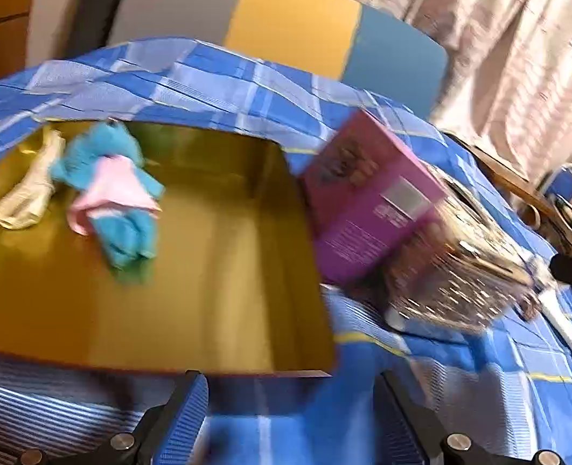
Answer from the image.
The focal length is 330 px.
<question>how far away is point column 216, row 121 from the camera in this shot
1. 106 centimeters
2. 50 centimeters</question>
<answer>2</answer>
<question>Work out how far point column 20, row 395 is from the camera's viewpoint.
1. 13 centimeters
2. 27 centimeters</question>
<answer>1</answer>
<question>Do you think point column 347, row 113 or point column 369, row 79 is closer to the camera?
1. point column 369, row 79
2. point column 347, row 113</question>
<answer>2</answer>
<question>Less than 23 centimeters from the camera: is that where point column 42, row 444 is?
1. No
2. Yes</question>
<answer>2</answer>
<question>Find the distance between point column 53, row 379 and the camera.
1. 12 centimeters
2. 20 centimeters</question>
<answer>1</answer>
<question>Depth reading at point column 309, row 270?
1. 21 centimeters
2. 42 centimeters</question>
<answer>1</answer>
